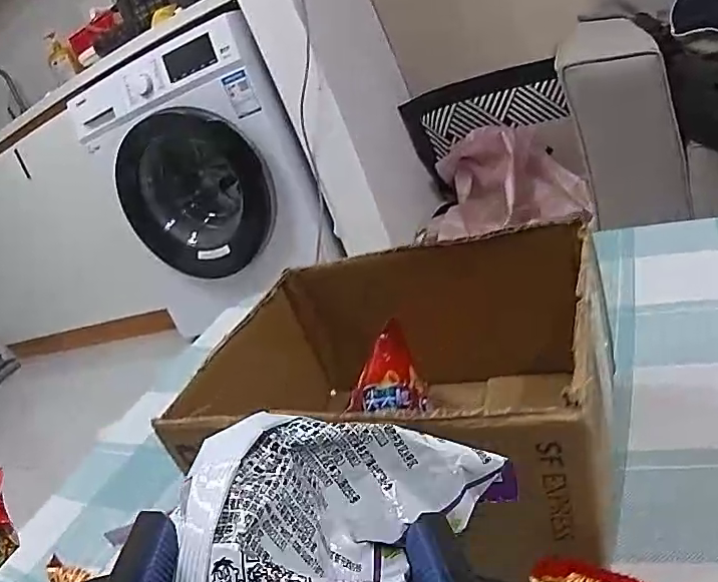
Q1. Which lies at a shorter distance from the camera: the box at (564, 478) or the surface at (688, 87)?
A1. the box at (564, 478)

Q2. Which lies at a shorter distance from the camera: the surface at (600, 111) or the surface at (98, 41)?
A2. the surface at (600, 111)

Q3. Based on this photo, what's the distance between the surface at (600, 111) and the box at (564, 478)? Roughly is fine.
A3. 1.2 m

